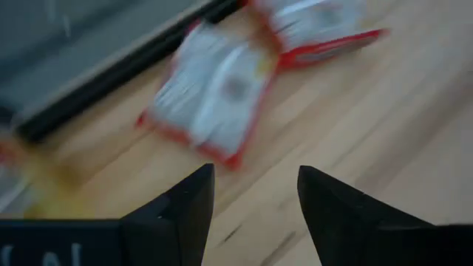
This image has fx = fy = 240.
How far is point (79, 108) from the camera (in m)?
0.26
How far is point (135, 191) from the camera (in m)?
0.24
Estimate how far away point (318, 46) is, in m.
0.26
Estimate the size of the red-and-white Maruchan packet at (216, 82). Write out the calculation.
Real span ≈ 13.1 cm
Edges: (188, 144), (237, 40)
Apparent span = √((237 - 188)² + (144 - 40)²) = 115 px
